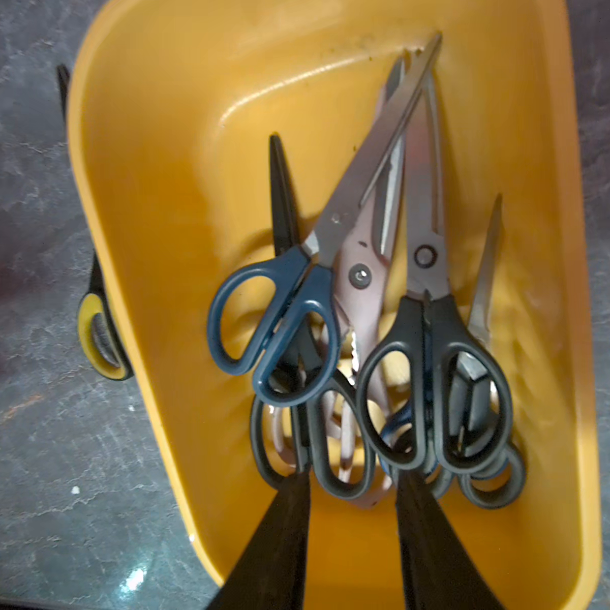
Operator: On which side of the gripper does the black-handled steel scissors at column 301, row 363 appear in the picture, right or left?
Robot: left
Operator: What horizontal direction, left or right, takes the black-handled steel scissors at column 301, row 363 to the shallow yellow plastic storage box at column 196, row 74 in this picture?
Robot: left
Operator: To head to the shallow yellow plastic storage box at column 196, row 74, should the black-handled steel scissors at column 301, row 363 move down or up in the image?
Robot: up
